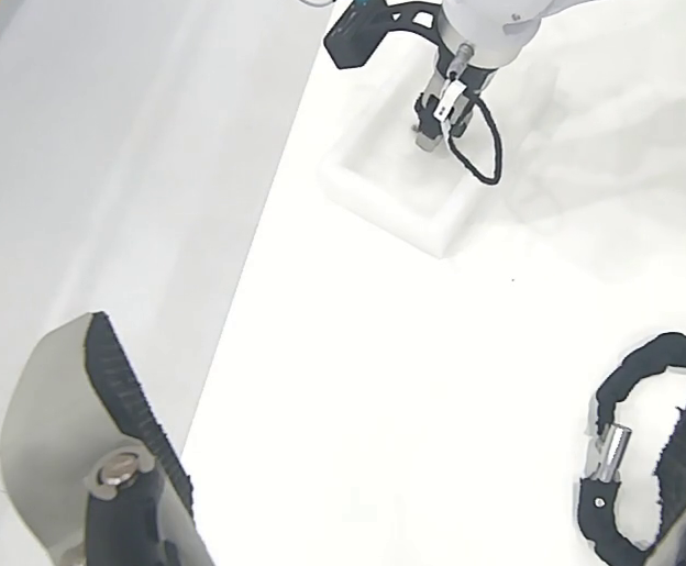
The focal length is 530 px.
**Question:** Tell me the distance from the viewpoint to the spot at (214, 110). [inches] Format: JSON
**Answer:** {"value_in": 61.8}

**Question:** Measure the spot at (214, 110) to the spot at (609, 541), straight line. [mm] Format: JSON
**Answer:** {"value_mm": 1482}

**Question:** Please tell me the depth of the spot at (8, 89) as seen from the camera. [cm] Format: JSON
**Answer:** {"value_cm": 177.3}

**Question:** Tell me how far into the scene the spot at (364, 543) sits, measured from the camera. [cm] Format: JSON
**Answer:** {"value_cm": 44.9}

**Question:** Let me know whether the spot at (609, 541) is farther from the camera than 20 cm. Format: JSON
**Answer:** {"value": true}

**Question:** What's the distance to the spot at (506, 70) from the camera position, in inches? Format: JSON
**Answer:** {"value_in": 25.5}

